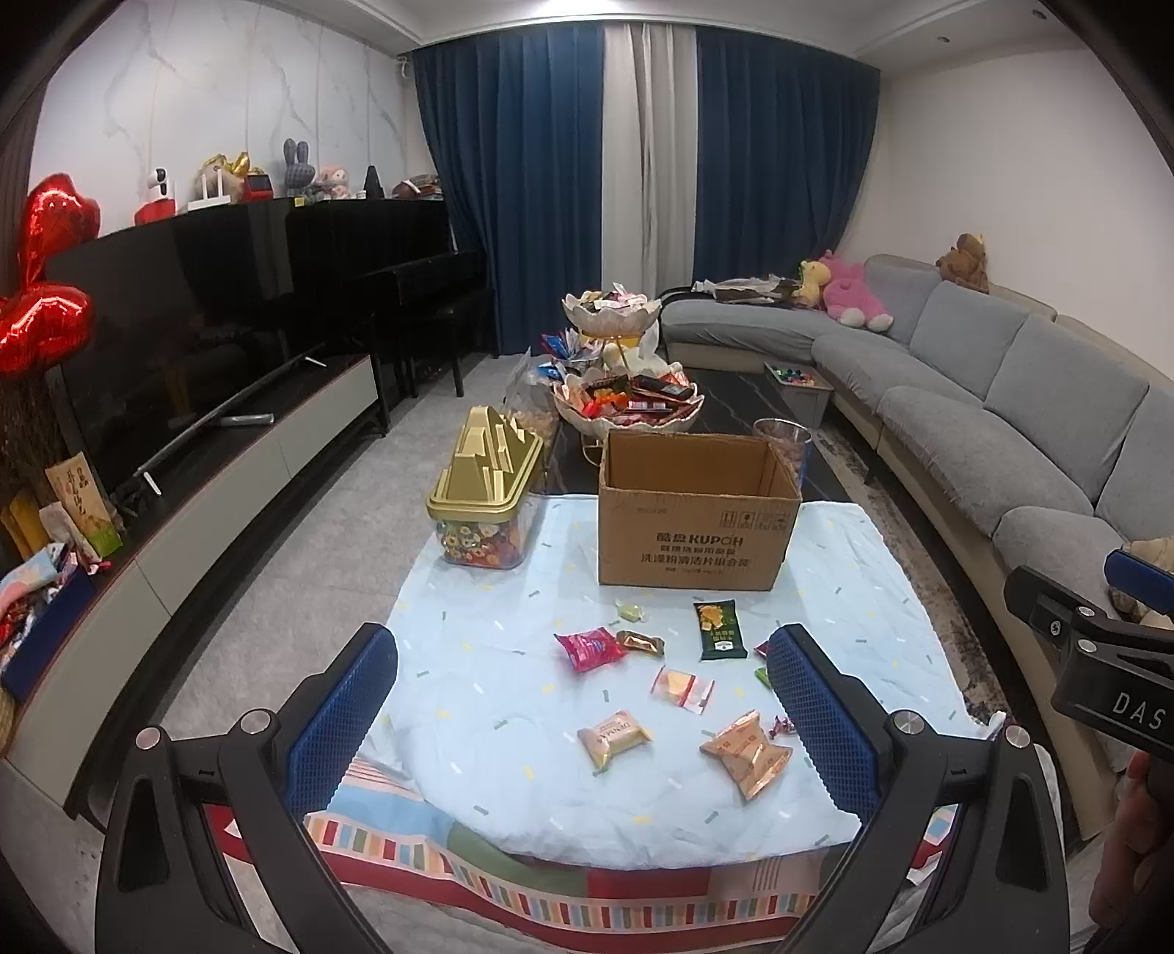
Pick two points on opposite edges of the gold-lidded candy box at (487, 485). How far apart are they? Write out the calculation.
Real size ≈ 20.6 cm
Edges: (465, 564), (507, 418)
Size in pixels = √((507 - 465)² + (564 - 418)²) = 152 px
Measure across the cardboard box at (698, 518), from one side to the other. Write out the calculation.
Real size ≈ 20.4 cm
Edges: (695, 588), (702, 434)
Size in pixels = √((702 - 695)² + (588 - 434)²) = 154 px
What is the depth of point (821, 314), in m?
2.139
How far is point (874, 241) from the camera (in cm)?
219.9
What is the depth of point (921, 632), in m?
0.453
